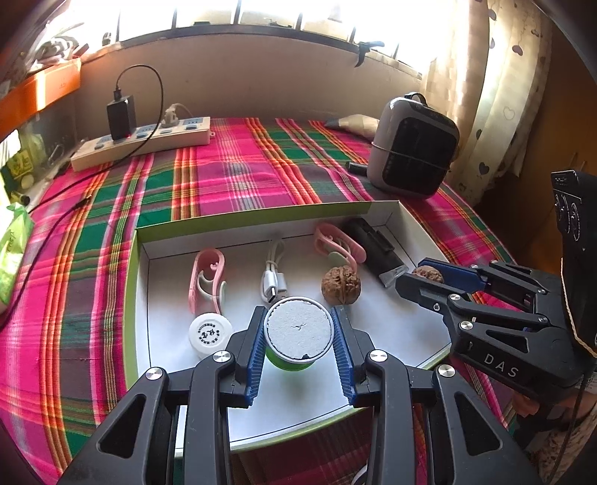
- How far off is the point at (434, 112) from whoever took this picture?
(1) 8.2 in (2) 3.8 in
- (1)
- For the point at (331, 72) and the green jar @ (297, 334), whose distance to the camera is larger?
(1) the green jar @ (297, 334) (2) the point at (331, 72)
- (2)
- Between the point at (146, 92) and the point at (289, 364), what's closest to the camera?
(1) the point at (146, 92) (2) the point at (289, 364)
- (2)
